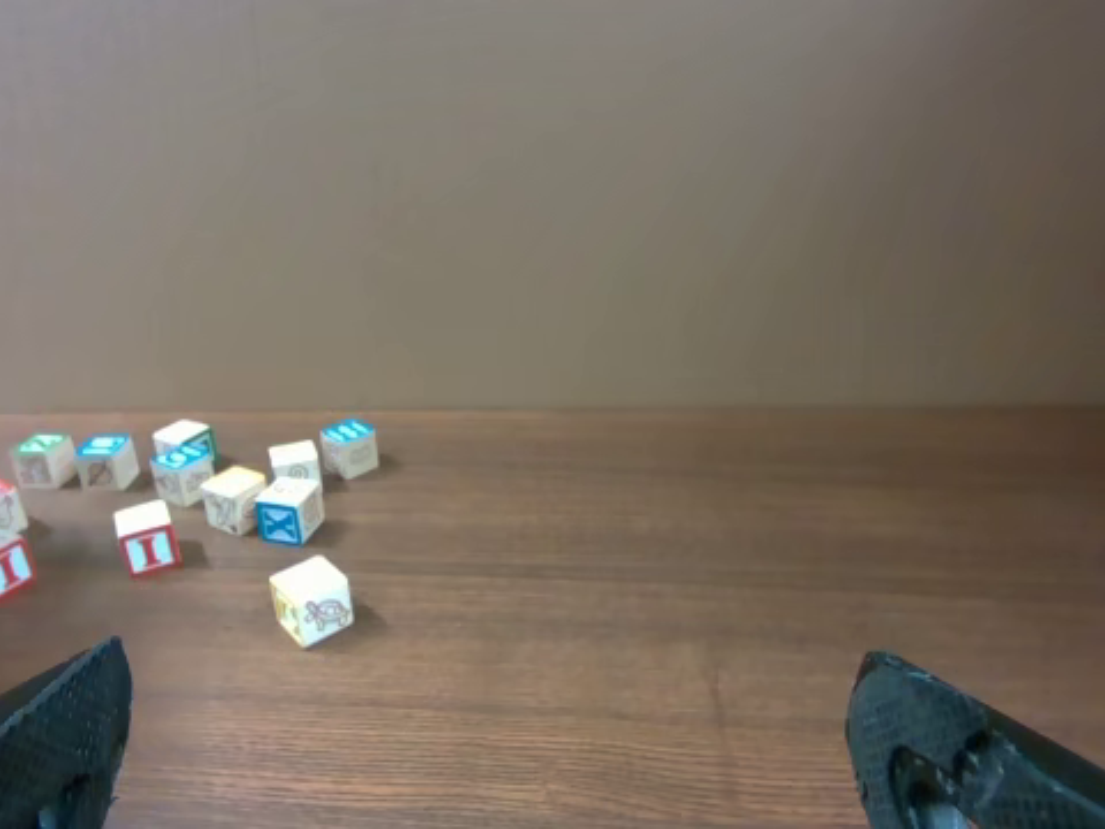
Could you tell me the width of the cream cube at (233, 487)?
3.6 cm

